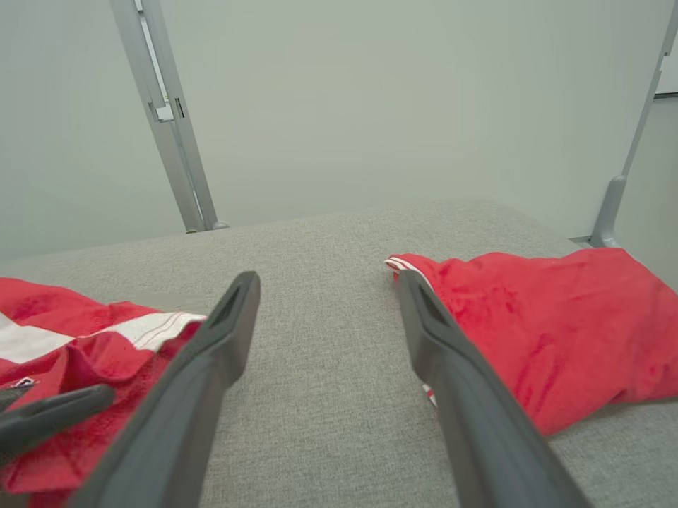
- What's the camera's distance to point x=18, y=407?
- Roughly 12.1 cm from the viewpoint.
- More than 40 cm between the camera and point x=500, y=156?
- yes
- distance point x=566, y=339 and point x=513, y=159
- I get 67.3 cm.
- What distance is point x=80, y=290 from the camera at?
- Somewhere near 33.0 cm.
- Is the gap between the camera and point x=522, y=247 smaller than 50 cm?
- yes
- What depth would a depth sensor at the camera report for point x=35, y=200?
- The depth is 66.8 cm.
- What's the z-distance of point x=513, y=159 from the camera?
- It's 78.7 cm away.
